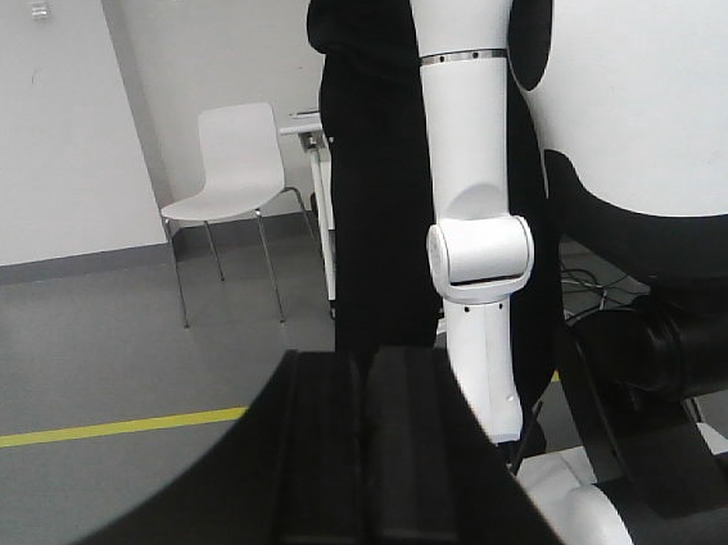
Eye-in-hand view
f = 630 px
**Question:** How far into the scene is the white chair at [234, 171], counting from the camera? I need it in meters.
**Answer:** 2.838 meters

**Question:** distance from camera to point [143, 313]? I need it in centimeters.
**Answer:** 294.2 centimeters

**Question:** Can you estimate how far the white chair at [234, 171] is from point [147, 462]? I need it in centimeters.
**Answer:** 139.4 centimeters

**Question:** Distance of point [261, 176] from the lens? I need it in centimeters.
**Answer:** 282.7 centimeters

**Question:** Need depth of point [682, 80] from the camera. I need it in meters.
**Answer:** 0.519 meters

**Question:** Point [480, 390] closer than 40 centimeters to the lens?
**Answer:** No

